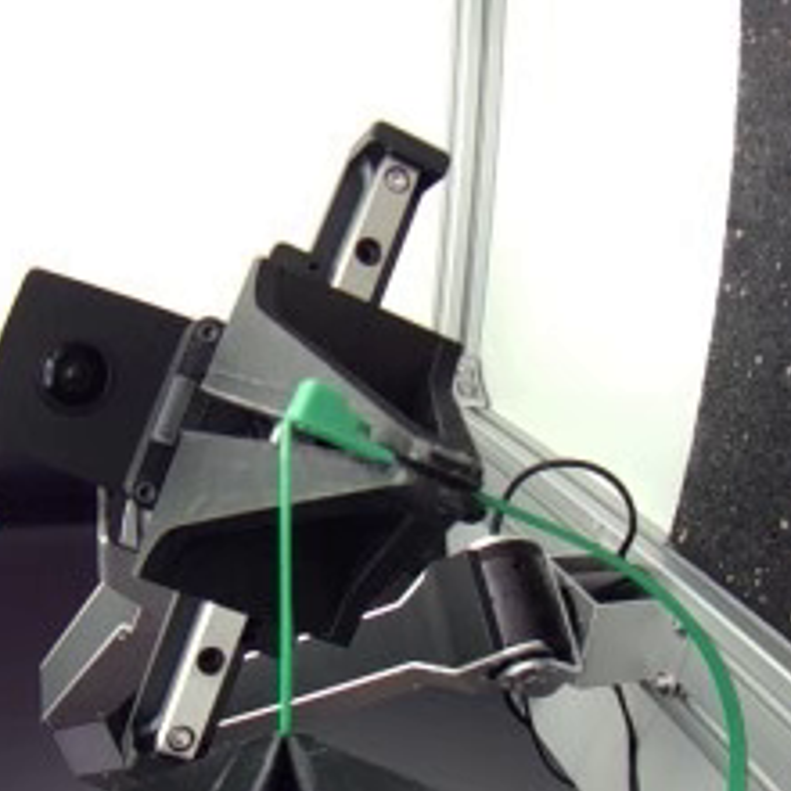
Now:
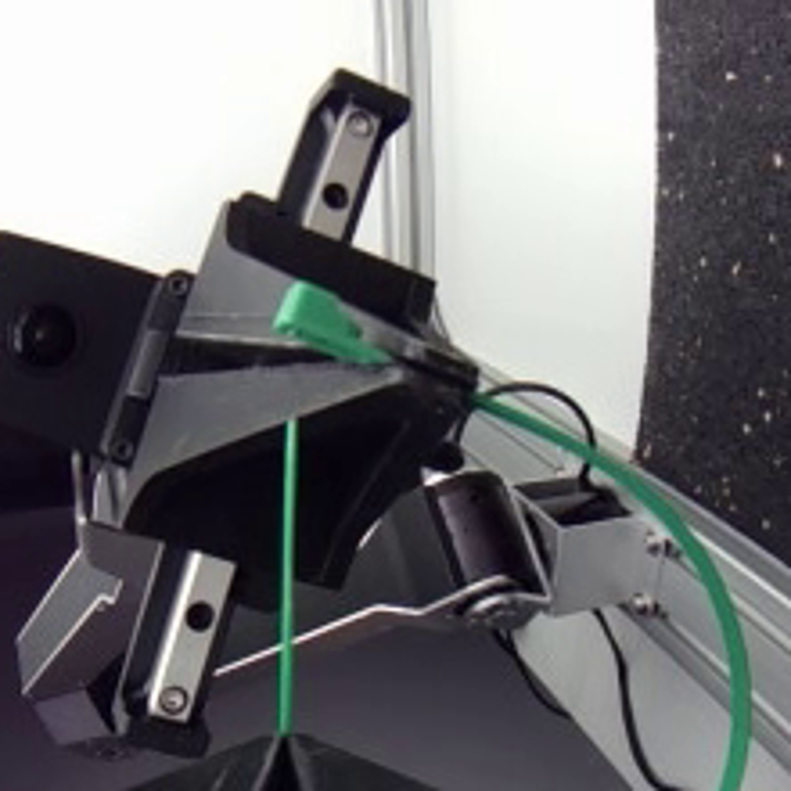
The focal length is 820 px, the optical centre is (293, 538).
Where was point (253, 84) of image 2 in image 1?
[324, 131]
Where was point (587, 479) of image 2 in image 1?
[624, 558]
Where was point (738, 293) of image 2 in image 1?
[790, 393]
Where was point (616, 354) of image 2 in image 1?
[664, 439]
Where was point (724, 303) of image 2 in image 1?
[774, 402]
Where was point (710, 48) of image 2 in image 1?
[787, 153]
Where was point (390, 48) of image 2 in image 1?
[462, 95]
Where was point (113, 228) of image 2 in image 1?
[171, 258]
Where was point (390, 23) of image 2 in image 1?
[465, 70]
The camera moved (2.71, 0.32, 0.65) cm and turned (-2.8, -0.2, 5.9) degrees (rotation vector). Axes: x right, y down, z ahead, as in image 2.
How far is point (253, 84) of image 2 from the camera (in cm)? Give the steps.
Same point in image 1: (324, 131)
Lens distortion: too large to triangulate
Estimated depth ≈ 67.4 cm
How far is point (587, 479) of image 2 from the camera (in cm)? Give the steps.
Same point in image 1: (624, 558)
Lens distortion: too large to triangulate
Estimated depth ≈ 45.9 cm
